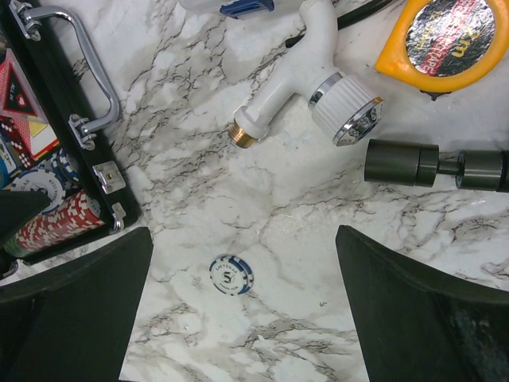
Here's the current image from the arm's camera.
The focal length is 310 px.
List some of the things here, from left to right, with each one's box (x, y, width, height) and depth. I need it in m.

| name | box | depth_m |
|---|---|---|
| black poker chip case | [0, 0, 140, 264] | 0.273 |
| poker chip | [58, 149, 21, 33] | 0.279 |
| poker chip | [209, 255, 45, 41] | 0.292 |
| white plastic faucet | [229, 0, 154, 148] | 0.177 |
| dark metal cylinder coupling | [364, 139, 145, 54] | 0.182 |
| yellow tape measure | [375, 0, 134, 95] | 0.165 |

